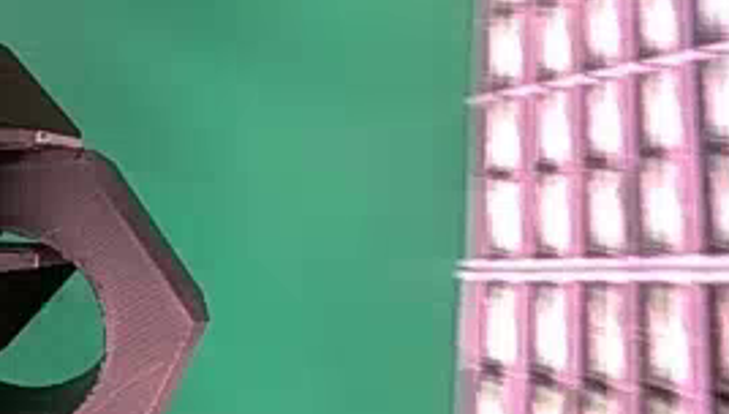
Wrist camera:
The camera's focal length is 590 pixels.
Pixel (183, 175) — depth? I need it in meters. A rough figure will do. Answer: Approximately 0.32 meters.
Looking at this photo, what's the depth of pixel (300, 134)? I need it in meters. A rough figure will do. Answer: Approximately 0.39 meters.
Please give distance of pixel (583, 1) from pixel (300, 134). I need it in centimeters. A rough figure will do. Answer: Approximately 30 centimeters.
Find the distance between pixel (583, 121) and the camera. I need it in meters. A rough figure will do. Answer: Approximately 0.50 meters.
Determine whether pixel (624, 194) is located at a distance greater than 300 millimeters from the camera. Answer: Yes.
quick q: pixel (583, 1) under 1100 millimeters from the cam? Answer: Yes.
